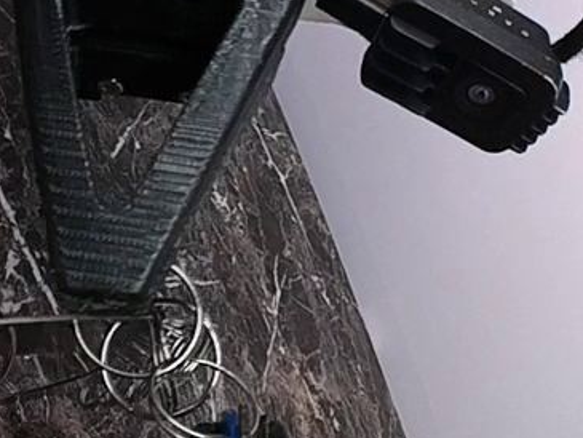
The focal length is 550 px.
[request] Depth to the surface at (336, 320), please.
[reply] Maybe 65.1 cm.
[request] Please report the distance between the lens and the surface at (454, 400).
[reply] Approximately 69.4 cm.
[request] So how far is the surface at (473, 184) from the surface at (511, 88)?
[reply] My estimate is 59.7 cm.
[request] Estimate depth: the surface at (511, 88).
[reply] Around 13.0 cm.
